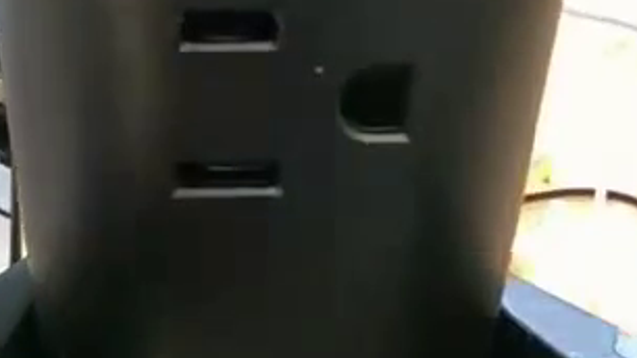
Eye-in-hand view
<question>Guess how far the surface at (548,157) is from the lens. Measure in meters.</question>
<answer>Around 0.359 meters.</answer>
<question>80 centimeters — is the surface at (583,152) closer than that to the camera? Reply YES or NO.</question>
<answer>YES.</answer>
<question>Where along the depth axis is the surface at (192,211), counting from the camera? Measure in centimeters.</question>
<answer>Around 6.1 centimeters.</answer>
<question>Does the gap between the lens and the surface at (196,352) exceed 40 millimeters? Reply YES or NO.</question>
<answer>YES.</answer>
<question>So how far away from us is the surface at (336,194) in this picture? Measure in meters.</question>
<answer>Around 0.063 meters.</answer>
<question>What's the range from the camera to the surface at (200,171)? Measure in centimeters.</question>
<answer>Around 6.0 centimeters.</answer>
